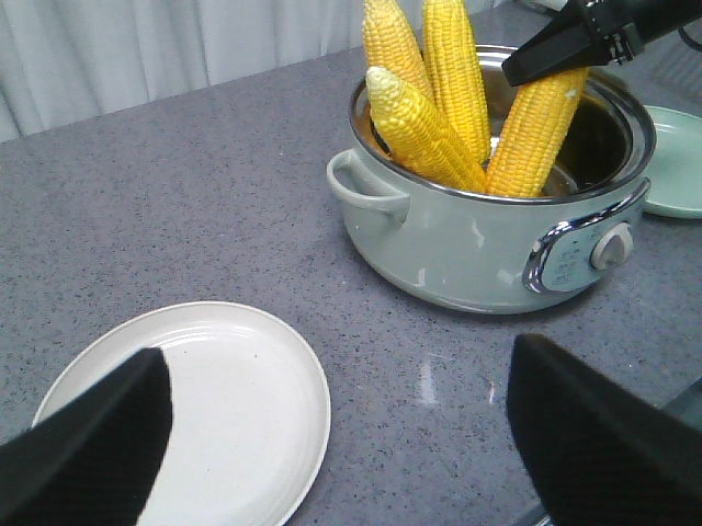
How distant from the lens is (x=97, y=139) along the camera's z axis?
2.162ft

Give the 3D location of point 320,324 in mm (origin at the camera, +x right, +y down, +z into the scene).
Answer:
(-17, 73, 455)

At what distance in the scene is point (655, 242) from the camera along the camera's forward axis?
52.4 cm

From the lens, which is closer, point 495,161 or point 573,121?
point 495,161

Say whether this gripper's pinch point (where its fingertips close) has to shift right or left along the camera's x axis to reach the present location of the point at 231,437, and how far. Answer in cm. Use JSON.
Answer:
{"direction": "left", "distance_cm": 7.6}

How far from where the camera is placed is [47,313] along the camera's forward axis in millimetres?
462

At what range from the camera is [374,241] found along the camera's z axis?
17.44 inches

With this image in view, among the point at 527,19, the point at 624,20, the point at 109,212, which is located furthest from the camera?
the point at 527,19

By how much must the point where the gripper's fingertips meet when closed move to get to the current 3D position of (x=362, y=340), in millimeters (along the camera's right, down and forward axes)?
(17, 54, 322)

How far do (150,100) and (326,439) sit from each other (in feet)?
1.80

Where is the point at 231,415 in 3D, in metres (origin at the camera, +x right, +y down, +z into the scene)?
(-0.078, 0.126, 0.386)

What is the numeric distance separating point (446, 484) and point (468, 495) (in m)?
0.01

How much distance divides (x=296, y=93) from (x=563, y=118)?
41.2 centimetres

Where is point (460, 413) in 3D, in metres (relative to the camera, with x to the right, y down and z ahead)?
(0.086, 0.128, 0.396)

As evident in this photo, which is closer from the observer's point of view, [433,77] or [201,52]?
[433,77]

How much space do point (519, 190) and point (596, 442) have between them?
1.249 ft

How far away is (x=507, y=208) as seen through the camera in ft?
1.19

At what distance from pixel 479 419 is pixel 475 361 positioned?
49 millimetres

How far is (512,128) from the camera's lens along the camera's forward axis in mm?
442

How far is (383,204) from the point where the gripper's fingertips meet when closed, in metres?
0.27

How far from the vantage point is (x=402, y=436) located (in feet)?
1.26

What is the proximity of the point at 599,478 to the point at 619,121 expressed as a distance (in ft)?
1.41

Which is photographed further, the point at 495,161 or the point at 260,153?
the point at 260,153

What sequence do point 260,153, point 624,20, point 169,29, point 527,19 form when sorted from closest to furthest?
1. point 624,20
2. point 260,153
3. point 169,29
4. point 527,19

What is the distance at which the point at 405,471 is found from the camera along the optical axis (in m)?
0.36

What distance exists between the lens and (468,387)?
1.350 feet

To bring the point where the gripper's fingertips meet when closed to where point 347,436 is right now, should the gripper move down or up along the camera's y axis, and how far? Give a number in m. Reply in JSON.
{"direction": "down", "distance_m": 0.110}
